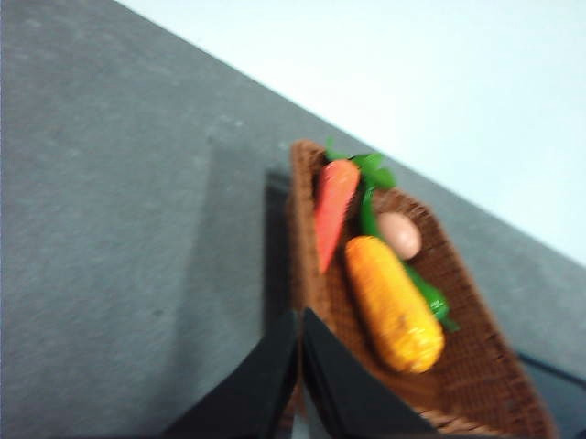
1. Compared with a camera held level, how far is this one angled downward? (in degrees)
29
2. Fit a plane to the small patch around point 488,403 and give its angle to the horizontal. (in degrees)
61
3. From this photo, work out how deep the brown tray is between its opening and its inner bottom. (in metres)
0.053
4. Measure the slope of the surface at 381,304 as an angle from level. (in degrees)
74
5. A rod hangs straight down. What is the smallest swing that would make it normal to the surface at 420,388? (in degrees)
1
